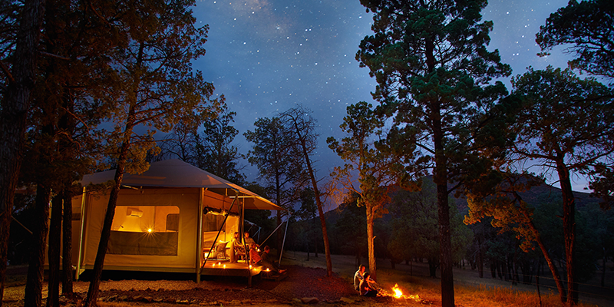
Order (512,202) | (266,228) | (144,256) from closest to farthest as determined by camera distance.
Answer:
(144,256), (512,202), (266,228)

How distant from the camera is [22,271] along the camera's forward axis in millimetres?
11180

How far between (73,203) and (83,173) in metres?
6.30

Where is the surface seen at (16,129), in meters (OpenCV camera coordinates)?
(-3.34, -0.28, 3.56)

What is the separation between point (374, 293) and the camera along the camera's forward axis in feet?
30.3

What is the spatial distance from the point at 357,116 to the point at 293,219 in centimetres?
1332

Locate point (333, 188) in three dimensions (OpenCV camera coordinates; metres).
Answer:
(1.07, 1.41, 12.48)

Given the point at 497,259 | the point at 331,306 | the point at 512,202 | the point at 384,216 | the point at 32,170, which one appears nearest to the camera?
the point at 32,170

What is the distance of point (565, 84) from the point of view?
1001 centimetres

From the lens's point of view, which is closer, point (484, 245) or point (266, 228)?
point (266, 228)

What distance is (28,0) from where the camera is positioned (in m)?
3.79

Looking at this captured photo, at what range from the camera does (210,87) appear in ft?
20.7

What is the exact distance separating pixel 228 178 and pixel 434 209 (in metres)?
15.8

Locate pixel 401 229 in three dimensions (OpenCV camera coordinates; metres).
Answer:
(7.67, 6.12, 25.08)

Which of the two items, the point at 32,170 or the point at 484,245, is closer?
the point at 32,170

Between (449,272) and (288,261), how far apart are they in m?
14.1

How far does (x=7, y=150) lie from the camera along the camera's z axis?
3.48 metres

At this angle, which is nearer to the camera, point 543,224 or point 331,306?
point 331,306

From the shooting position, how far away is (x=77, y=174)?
17.2 feet

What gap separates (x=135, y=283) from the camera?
26.7 feet

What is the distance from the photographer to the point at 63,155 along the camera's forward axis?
497cm

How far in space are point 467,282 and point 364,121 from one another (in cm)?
1895

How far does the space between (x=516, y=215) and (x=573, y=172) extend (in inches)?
86.9
